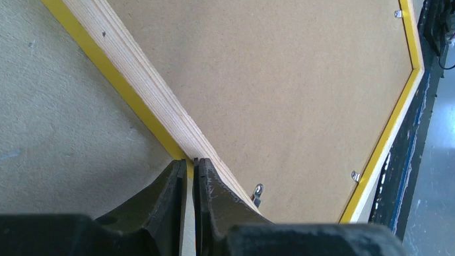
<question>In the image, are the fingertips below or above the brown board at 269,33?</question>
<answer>The fingertips appear below the brown board at 269,33 in the image.</answer>
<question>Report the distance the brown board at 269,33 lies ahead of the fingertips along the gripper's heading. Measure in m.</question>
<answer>0.092 m along the approach axis.</answer>
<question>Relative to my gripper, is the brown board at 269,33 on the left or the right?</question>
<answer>Right!</answer>
